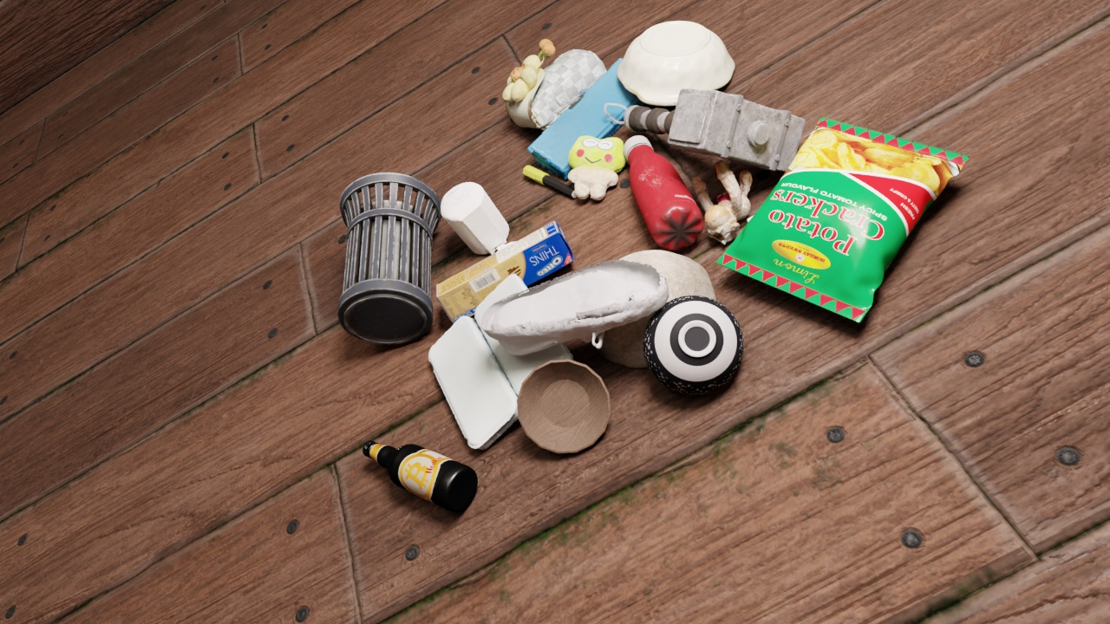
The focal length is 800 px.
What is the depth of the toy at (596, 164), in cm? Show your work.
Endpoints: (595, 137), (595, 201)
True size ≈ 10.1 cm
Size in the image = 201 - 137 = 64 px
Depth = focal length * true size / size in the image = 800 * 10.1 / 64 = 126.2 cm
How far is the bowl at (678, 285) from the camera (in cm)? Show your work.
Endpoints: (645, 250), (645, 367)
True size ≈ 15.4 cm
Size in the image = 367 - 250 = 117 px
Depth = focal length * true size / size in the image = 800 * 15.4 / 117 = 105.3 cm
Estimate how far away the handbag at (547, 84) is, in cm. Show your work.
Endpoints: (588, 50), (516, 125)
True size ≈ 17.9 cm
Size in the image = sqrt((588 - 516)^2 + (125 - 50)^2) = 104 px
Depth = focal length * true size / size in the image = 800 * 17.9 / 104 = 137.7 cm
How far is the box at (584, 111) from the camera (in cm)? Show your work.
Endpoints: (527, 149), (621, 59)
True size ≈ 21.8 cm
Size in the image = sqrt((621 - 527)^2 + (149 - 59)^2) = 130 px
Depth = focal length * true size / size in the image = 800 * 21.8 / 130 = 134.2 cm
